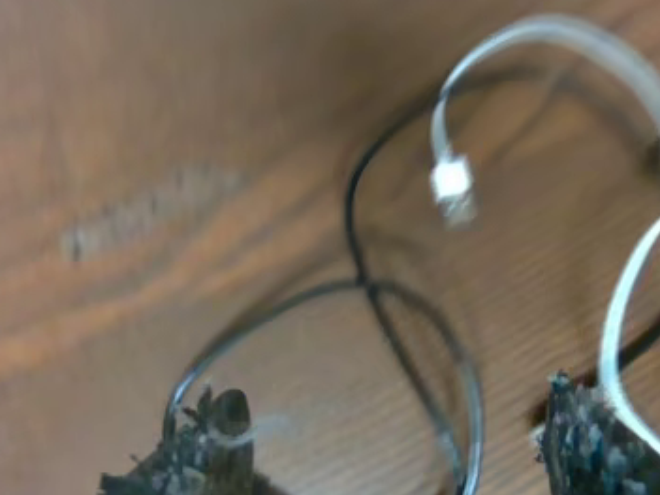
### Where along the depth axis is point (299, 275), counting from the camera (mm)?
About 268 millimetres from the camera.

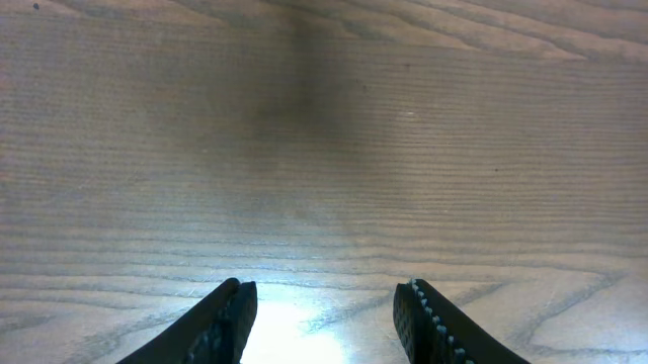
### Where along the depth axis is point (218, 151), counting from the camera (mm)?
About 210 millimetres from the camera.

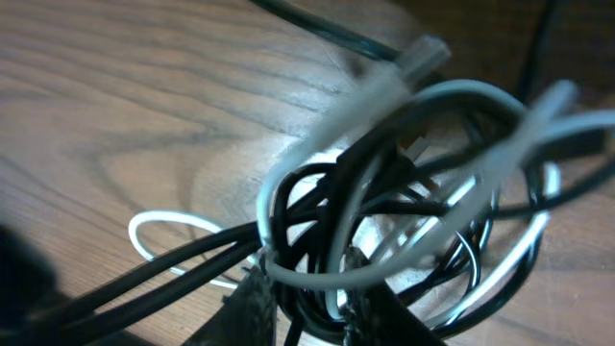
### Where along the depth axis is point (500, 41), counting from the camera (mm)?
About 91 millimetres from the camera.

